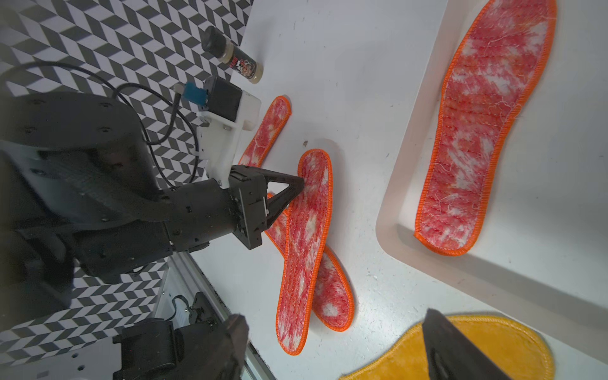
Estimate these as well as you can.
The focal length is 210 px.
<question>where is the crossed insole relative to the camera? answer as x, y, z in inches, using x right, y down, z forward.</question>
<answer>[-0.7, 2.8, 10.9]</answer>
<question>Using camera axes x right, y down, z forward, what displacement in inches would take the gripper's fingertips to the dark label?</question>
<answer>[-5.7, -11.2, 12.0]</answer>
